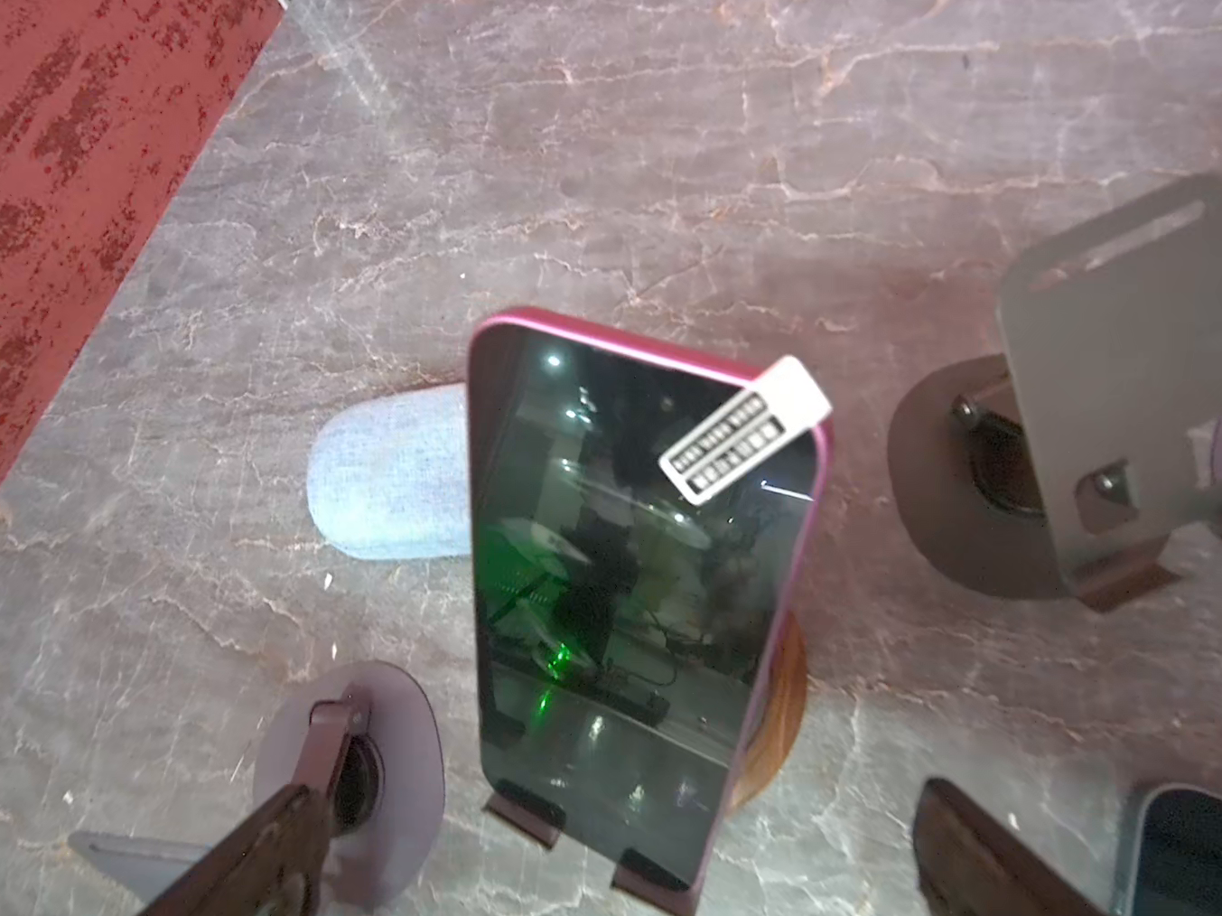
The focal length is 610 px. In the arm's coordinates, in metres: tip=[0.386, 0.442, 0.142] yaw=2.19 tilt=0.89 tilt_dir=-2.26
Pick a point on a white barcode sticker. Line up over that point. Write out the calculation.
White barcode sticker: pixel (776, 406)
Spot straight below the gripper: (675, 789)
Error right in the picture ≈ 0.033 m
Error up in the picture ≈ 0.056 m
Picture right, in the arm's axes = (cos(yaw), sin(yaw)) = (cos(2.19), sin(2.19)) = (-0.580, 0.814)
Picture up, in the arm's axes = (-sin(yaw), cos(yaw)) = (-0.814, -0.580)
Move = error right · picture right + error up · picture up = 0.033 · (-0.580, 0.814) + 0.056 · (-0.814, -0.580) = (-0.065, -0.006) m
New position = tip + move = (0.386, 0.442) + (-0.065, -0.006) = (0.321, 0.436) m
Distance to move = √((-0.065)² + (-0.006)²) = 0.065 m
Lined up before the move (within 0.02 m)? 0.065 ≥ 0.02, so no
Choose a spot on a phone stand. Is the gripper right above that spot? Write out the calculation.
Phone stand: pixel (1053, 440)
Spot straight below the gripper: (675, 789)
Error right in the picture ≈ 0.097 m
Error up in the picture ≈ 0.072 m
Picture right, in the arm's axes = (cos(yaw), sin(yaw)) = (cos(2.19), sin(2.19)) = (-0.580, 0.814)
Picture up, in the arm's axes = (-sin(yaw), cos(yaw)) = (-0.814, -0.580)
Move = error right · picture right + error up · picture up = 0.097 · (-0.580, 0.814) + 0.072 · (-0.814, -0.580) = (-0.115, 0.037) m
New position = tip + move = (0.386, 0.442) + (-0.115, 0.037) = (0.271, 0.479) m
Distance to move = √((-0.115)² + 0.037²) = 0.121 m
Lined up (within 0.02 m)? 0.121 ≥ 0.02, so no
